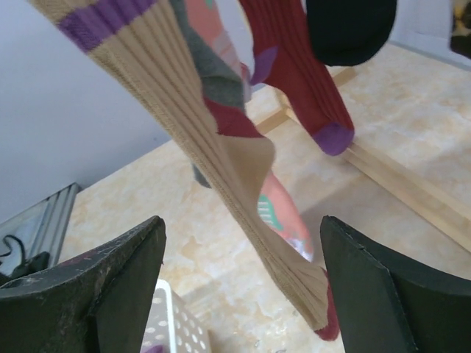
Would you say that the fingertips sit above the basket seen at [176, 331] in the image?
Yes.
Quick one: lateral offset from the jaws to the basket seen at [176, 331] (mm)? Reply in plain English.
Just about 58 mm to the left.
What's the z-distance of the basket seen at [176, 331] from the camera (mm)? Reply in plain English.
252 mm or so.
